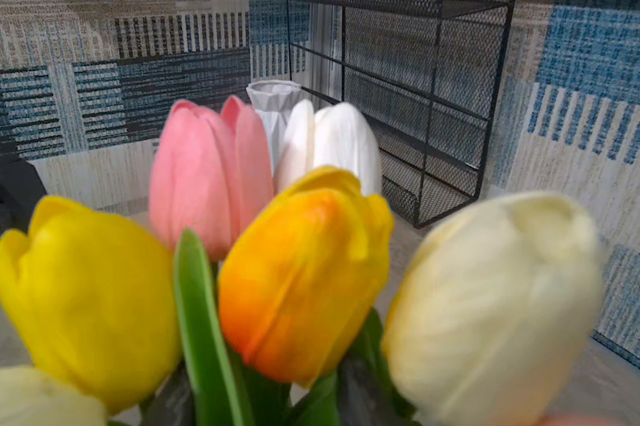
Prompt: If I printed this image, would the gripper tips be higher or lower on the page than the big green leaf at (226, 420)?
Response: Higher.

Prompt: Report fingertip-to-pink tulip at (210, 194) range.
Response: 4 centimeters.

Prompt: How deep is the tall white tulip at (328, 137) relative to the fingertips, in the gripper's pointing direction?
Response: 5 centimeters.

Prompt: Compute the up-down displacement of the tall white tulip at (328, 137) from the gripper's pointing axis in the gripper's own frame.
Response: 4 centimeters up.

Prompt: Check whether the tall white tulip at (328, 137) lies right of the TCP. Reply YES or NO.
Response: YES.

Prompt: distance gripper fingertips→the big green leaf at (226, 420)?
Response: 2 centimeters.

